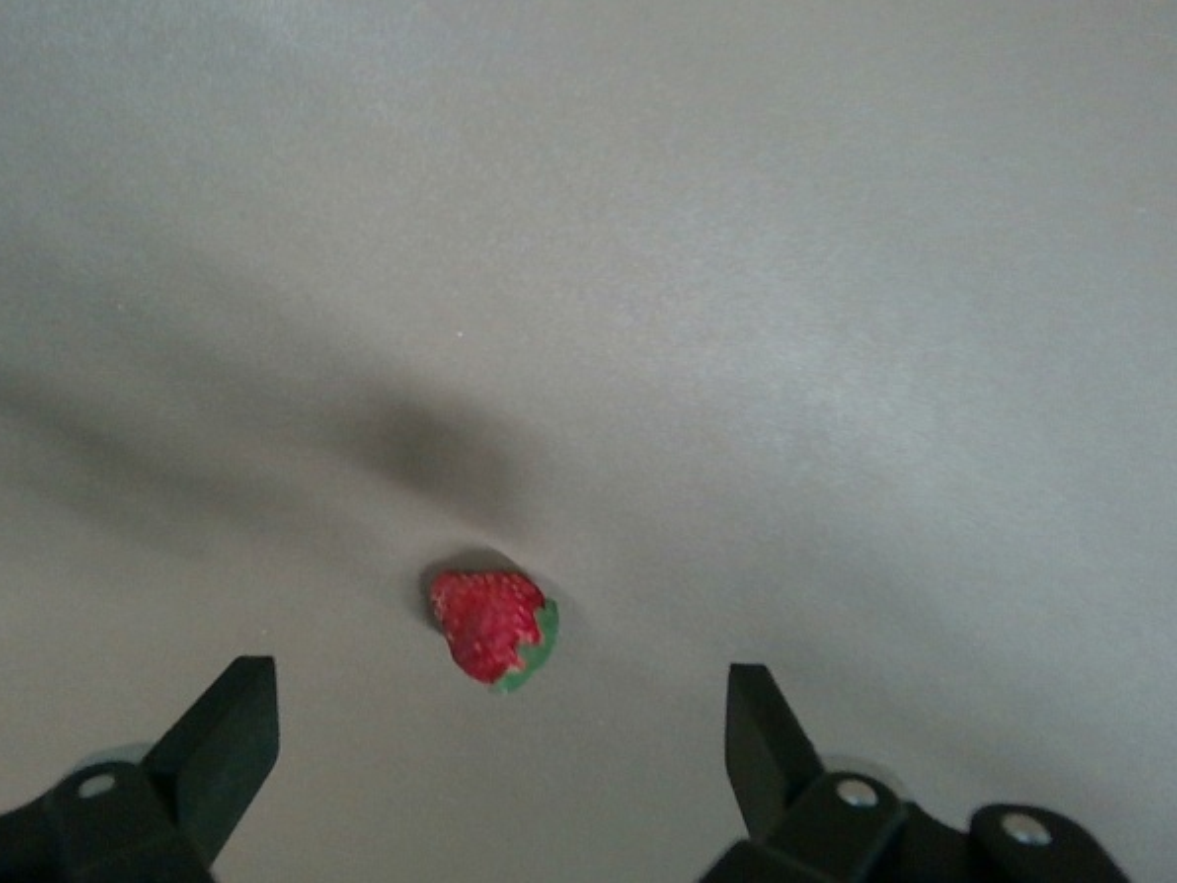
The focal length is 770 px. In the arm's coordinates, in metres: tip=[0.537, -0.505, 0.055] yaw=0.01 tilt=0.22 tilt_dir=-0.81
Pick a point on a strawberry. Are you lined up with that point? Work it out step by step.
Strawberry: pixel (498, 621)
Spot straight below the gripper: (488, 609)
Error right in the image ≈ 0.003 m
Error up in the image ≈ -0.003 m
Image right, in the arm's axes = (cos(yaw), sin(yaw)) = (cos(0.01), sin(0.01)) = (1.000, 0.010)
Image up, in the arm's axes = (-sin(yaw), cos(yaw)) = (-0.010, 1.000)
Move = error right × image right + error up × image up = 0.003 × (1.000, 0.010) + (-0.003) × (-0.010, 1.000) = (0.003, -0.003) m
Goal = tip + move = (0.537, -0.505) + (0.003, -0.003) = (0.540, -0.508) m
Distance to move = √(0.003² + (-0.003)²) = 0.004 m
Lined up (within 0.02 m)? 0.004 < 0.02, so yes
